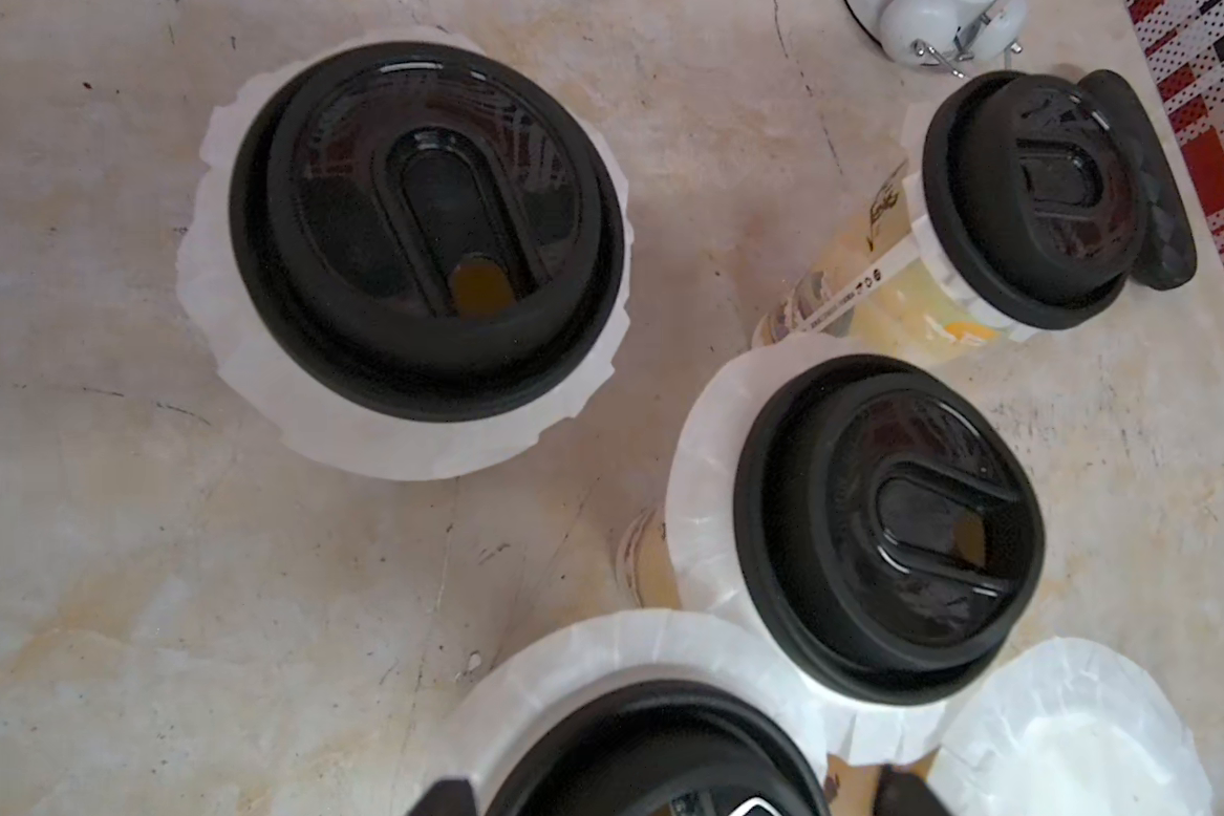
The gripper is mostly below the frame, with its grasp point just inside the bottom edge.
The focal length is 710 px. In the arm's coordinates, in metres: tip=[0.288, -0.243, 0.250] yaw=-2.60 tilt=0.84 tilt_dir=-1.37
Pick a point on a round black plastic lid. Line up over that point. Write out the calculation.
Round black plastic lid: pixel (1029, 186)
Spot straight below the gripper: (571, 753)
Error right in the picture: about 0.145 m
Error up in the picture: about 0.158 m
Picture right, in the arm's axes = (cos(yaw), sin(yaw)) = (cos(-2.60), sin(-2.60)) = (-0.857, -0.516)
Picture up, in the arm's axes = (-sin(yaw), cos(yaw)) = (0.516, -0.857)
Move = error right * picture right + error up * picture up = 0.145 * (-0.857, -0.516) + 0.158 * (0.516, -0.857) = (-0.043, -0.210) m
Goal = tip + move = (0.288, -0.243) + (-0.043, -0.210) = (0.245, -0.453) m
Length of the move = sqrt((-0.043)^2 + (-0.210)^2) = 0.214 m
Lined up before moving (within 0.02 m)? 0.214 >= 0.02, so no
